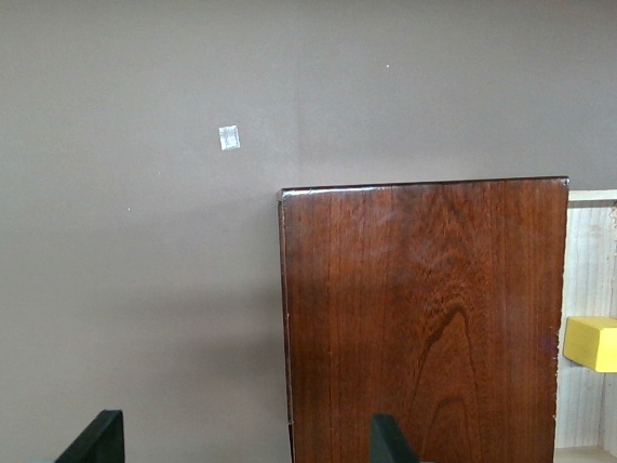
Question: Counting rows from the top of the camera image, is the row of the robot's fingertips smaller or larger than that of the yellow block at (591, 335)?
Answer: larger

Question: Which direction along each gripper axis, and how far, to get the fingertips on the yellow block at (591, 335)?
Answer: right by 13.8 inches, then down by 1.5 inches, then forward by 11.0 inches

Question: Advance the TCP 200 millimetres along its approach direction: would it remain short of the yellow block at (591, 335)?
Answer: yes

